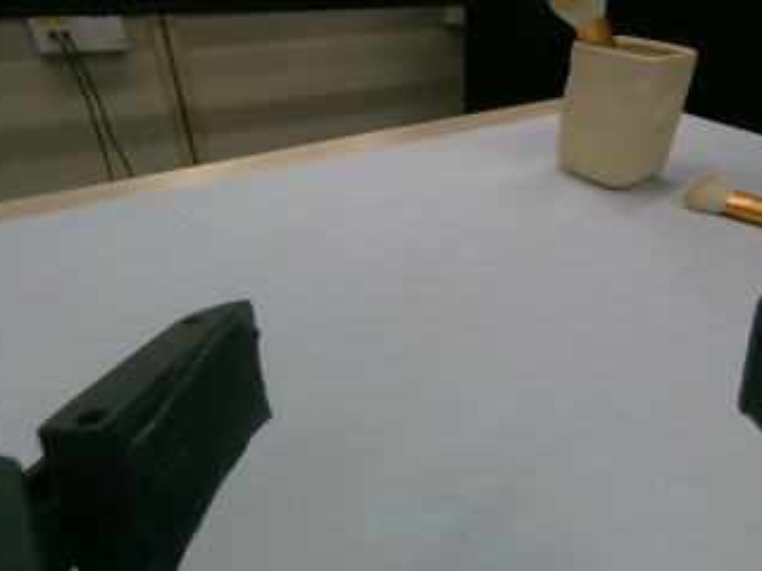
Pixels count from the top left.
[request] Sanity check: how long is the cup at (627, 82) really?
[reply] I'd put the cup at (627, 82) at 0.135 metres.
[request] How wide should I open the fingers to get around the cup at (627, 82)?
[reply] That'd be about 0.094 metres.
